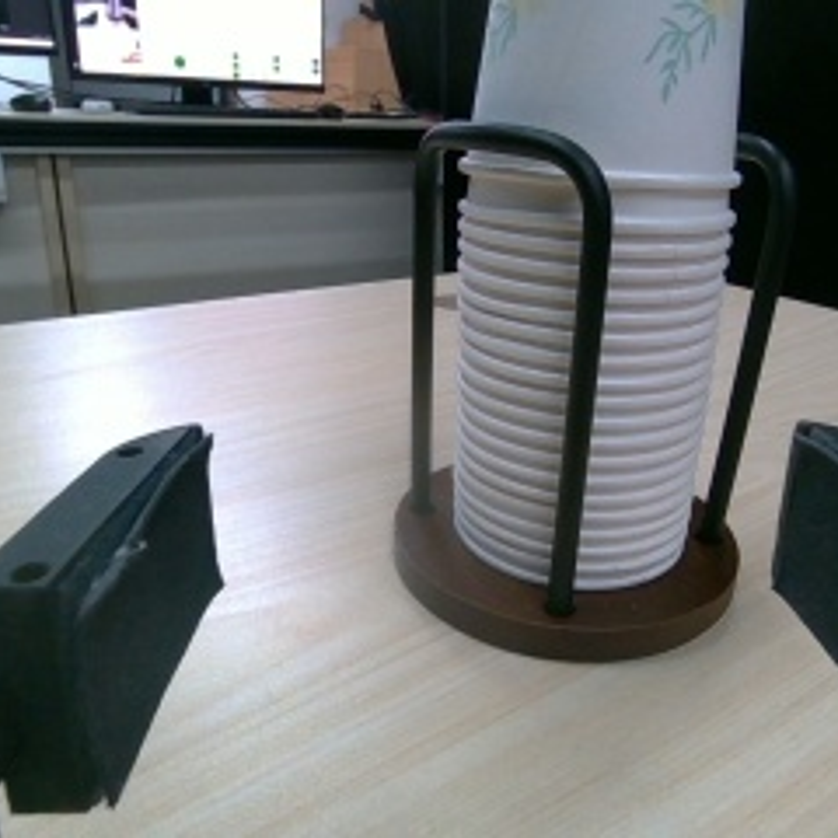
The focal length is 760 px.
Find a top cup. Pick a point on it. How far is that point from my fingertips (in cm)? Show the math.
Where the fingertips would meet: at (487, 469), depth ≈ 11.4 cm
Top cup: at (616, 75), depth ≈ 16.5 cm
Forward = object depth − fingertip depth = 16.5 − 11.4 = 5.1 cm
Right of the fingertips ≈ 3.3 cm
Down from the fingertips ≈ -8.3 cm
Total distance = √(forward² + right² + down²) = √(5.1² + 3.3² + (-8.3)²) = 10.3 cm
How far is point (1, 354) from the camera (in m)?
0.405
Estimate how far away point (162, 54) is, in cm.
169.7
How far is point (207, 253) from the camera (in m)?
1.658
